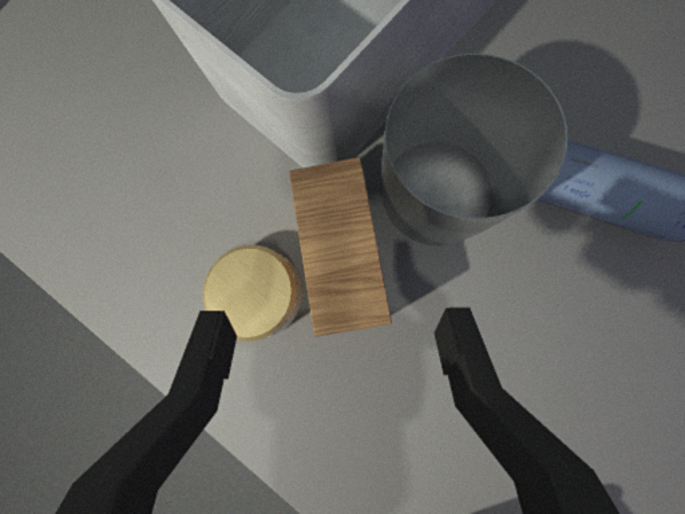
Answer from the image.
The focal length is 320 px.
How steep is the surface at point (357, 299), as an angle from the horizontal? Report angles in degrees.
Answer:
0
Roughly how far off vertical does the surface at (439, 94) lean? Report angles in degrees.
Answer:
1
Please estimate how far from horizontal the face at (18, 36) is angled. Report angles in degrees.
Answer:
0
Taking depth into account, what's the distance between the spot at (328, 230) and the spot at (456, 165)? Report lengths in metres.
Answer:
0.161
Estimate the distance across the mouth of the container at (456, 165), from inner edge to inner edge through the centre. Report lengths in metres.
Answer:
0.112
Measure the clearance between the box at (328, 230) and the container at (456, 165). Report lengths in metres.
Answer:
0.015
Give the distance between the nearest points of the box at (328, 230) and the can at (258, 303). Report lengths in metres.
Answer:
0.017
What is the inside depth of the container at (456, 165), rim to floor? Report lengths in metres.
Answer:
0.109
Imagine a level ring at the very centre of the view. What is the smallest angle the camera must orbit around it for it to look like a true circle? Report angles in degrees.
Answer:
9
